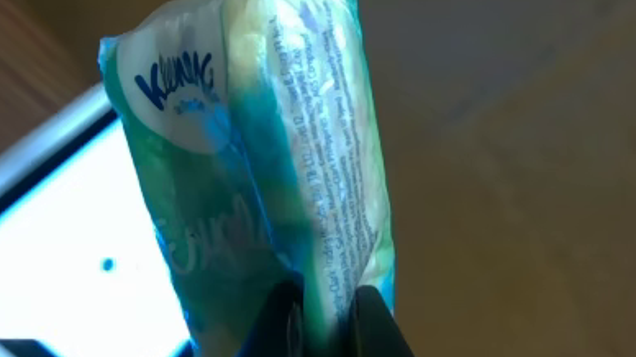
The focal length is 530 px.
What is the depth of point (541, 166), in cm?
21.7
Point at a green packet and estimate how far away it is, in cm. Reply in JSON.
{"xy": [235, 77], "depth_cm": 7.8}
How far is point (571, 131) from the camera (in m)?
0.208
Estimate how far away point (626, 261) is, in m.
0.216
